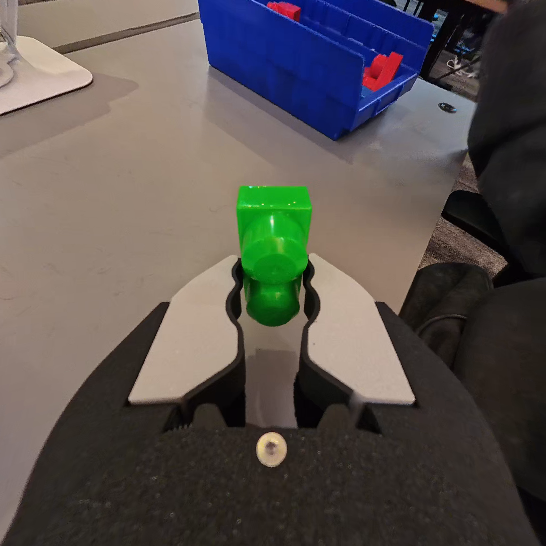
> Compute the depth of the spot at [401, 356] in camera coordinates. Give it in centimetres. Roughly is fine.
approximately 7 cm
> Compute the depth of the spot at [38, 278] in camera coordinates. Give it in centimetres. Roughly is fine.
approximately 20 cm
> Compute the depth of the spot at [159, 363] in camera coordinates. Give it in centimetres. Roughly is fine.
approximately 7 cm
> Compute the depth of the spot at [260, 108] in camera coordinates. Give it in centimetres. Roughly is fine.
approximately 38 cm
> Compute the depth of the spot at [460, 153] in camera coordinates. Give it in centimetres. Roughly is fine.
approximately 39 cm
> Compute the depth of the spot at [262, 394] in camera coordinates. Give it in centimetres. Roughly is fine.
approximately 18 cm
